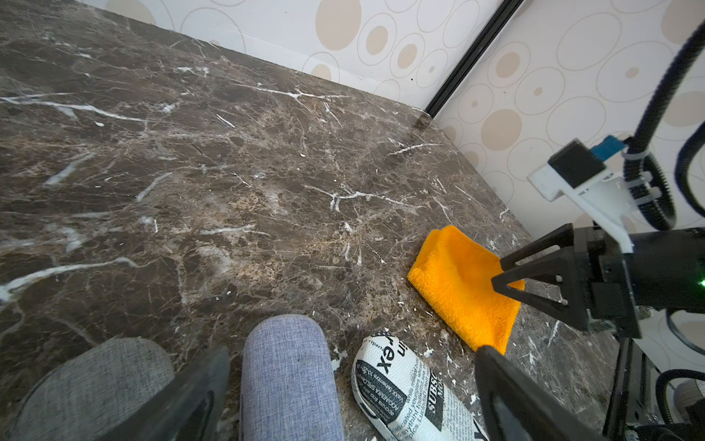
Tell me the along-axis distance from the gripper's tips to the orange cloth seen at 454,270. I need it in mm. Return JSON.
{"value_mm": 193}

Where does the orange cloth seen at 454,270 sit, left or right, with respect to the gripper? Return JSON.
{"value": "right"}

